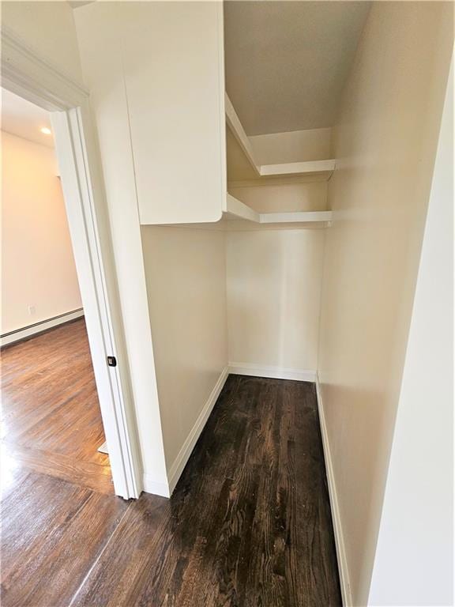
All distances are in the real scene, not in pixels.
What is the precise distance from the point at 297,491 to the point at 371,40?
2.24 m

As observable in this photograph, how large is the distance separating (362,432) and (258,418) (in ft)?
4.46

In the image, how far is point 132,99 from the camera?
1.11m

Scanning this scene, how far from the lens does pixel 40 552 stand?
1350 mm

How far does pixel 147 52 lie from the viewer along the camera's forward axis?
1056mm

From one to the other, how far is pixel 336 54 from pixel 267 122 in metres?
0.73

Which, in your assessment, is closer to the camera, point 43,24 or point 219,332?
point 43,24

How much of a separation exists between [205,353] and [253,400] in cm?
70

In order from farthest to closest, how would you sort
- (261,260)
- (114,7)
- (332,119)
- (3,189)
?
(3,189) → (261,260) → (332,119) → (114,7)

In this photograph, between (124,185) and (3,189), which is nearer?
(124,185)

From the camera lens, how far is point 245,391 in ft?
8.67

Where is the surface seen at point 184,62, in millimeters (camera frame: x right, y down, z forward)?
(-165, -926, 1027)

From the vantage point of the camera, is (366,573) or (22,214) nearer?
(366,573)

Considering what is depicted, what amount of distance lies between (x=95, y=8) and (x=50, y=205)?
424 cm

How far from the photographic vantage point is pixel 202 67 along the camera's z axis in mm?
1014

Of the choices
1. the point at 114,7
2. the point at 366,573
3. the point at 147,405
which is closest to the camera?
the point at 366,573

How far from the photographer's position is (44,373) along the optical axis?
10.3ft

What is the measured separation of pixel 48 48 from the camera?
98 cm

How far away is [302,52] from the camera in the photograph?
4.36 feet

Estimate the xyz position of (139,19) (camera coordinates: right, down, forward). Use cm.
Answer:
(-34, -109, 103)

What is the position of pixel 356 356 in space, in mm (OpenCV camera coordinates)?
(563, 229, 1168)

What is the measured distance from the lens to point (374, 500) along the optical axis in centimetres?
82

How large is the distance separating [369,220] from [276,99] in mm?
1232
